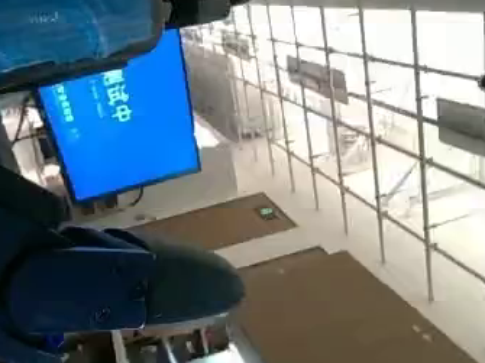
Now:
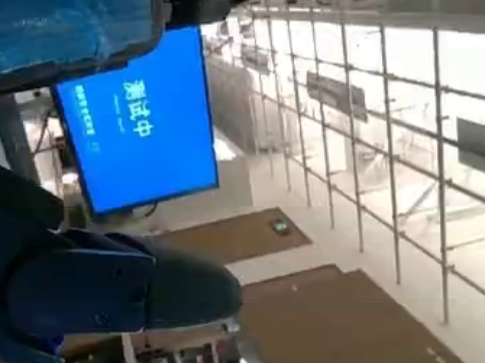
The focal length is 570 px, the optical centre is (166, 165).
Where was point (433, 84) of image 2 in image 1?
[412, 64]
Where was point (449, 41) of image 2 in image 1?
[427, 21]
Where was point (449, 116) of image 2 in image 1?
[428, 95]
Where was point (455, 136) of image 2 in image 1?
[435, 115]
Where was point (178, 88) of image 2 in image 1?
[157, 73]
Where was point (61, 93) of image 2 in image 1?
hidden
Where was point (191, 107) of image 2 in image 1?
[171, 91]
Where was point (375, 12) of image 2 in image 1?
out of view
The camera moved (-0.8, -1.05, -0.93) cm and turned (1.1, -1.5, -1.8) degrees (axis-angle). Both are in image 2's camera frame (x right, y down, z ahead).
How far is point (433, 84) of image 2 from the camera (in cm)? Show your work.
Same point in image 1: (412, 64)
Lens distortion: small
Without the rotation = (412, 64) rotated by (-1.1, 1.5, 1.8) degrees = (432, 82)
Shift in y = 82 - 84 = -2 px, too small to triangulate
Estimated depth ≈ 336.8 cm
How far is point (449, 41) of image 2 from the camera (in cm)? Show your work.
Same point in image 1: (427, 21)
Lens distortion: small
Without the rotation = (427, 21) rotated by (-1.1, 1.5, 1.8) degrees = (448, 39)
Shift in y = 39 - 41 = -2 px, too small to triangulate
Estimated depth ≈ 322.0 cm
